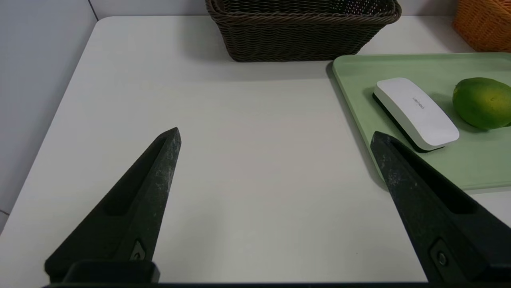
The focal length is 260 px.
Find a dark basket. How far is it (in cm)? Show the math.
Location: (276, 30)
Opposite edges: (220, 30), (379, 30)
Apparent size = 379 - 220 = 159 px
Physical size: about 24.8 cm
Depth = focal length * physical size / apparent size = 260 * 24.8 / 159 = 40.6 cm
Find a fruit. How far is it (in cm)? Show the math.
Location: (481, 95)
Opposite edges: (481, 77), (481, 128)
Apparent size = 128 - 77 = 51 px
Physical size: about 7.1 cm
Depth = focal length * physical size / apparent size = 260 * 7.1 / 51 = 36.2 cm
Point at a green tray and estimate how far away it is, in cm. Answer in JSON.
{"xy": [472, 161], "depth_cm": 34.8}
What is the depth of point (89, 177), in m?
0.306
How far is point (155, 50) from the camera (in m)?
0.457
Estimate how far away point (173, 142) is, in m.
0.114
